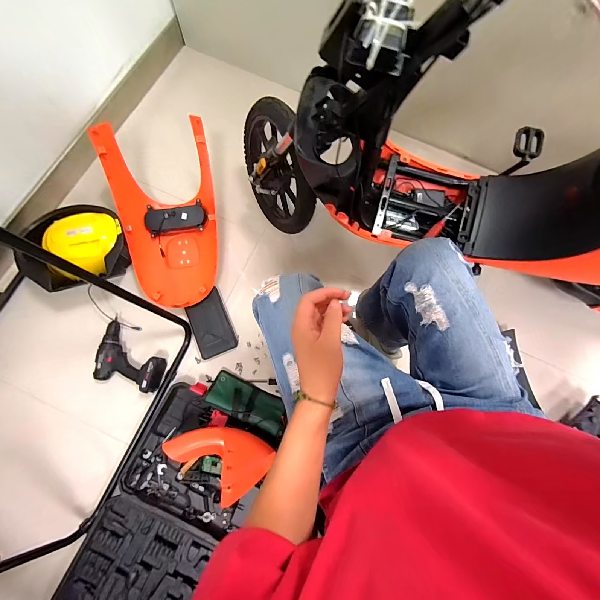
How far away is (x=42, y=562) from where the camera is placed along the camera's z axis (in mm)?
924

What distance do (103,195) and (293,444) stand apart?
1294mm

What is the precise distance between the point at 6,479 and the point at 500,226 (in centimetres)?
166.4

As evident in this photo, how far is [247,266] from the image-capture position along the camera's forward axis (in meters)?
1.074

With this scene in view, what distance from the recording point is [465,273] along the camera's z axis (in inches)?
20.22

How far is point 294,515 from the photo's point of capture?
1.057ft

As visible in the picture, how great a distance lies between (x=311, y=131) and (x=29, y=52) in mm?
961

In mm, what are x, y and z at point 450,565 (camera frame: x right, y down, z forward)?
(101, 177, 194)

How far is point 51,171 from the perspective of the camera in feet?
3.293

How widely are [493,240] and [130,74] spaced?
1.413 m

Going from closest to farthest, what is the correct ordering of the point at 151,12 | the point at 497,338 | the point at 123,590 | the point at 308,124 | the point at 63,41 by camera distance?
the point at 497,338, the point at 308,124, the point at 123,590, the point at 63,41, the point at 151,12

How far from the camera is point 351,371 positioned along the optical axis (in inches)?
20.66

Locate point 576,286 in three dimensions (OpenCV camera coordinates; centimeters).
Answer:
(85.6, -4.1, 89.9)

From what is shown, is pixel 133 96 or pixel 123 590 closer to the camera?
pixel 123 590

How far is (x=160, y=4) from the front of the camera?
1087 millimetres

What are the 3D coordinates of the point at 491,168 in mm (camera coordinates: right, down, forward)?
(771, -529, 1169)

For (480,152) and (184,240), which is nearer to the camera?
(184,240)

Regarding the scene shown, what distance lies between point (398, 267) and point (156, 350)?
32.05 inches

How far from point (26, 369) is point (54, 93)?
0.899 meters

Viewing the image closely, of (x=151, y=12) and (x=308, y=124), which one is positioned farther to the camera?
(x=151, y=12)

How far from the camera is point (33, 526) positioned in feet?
2.959

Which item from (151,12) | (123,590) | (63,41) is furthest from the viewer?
(151,12)

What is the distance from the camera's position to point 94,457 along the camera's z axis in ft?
3.473
